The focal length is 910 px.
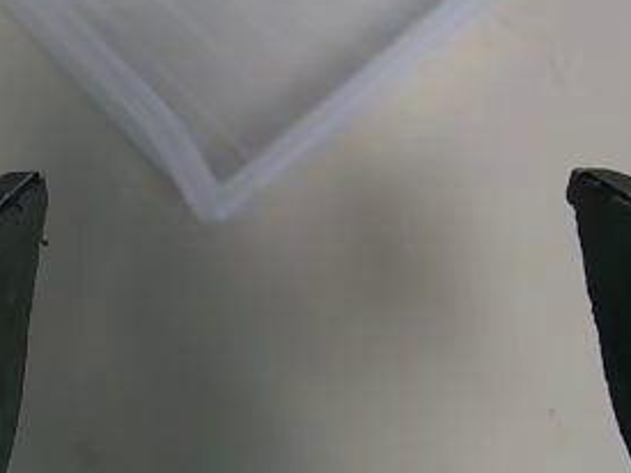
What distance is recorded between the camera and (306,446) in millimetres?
179

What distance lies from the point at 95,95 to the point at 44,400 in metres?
0.070

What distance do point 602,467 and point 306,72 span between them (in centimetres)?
10.2

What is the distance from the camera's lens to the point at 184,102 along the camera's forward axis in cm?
20.0

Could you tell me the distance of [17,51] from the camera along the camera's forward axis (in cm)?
21.0

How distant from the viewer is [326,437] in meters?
0.180

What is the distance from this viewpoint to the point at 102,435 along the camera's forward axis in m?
0.178

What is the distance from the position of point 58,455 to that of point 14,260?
0.078m

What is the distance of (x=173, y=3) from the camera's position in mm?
210

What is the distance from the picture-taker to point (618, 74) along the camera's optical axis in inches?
8.52

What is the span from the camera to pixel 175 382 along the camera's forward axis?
0.183m

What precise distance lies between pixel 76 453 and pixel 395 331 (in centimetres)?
6.7

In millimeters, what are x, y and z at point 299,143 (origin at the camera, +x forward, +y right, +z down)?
(196, -4, -20)

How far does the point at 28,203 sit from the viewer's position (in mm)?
115

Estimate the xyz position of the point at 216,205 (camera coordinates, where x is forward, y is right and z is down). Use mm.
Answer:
(196, -22, -7)

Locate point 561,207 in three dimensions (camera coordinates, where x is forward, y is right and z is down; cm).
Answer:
(20.2, 5.3, -0.7)

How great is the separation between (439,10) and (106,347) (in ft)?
0.338

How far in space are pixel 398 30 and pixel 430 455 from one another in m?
0.096
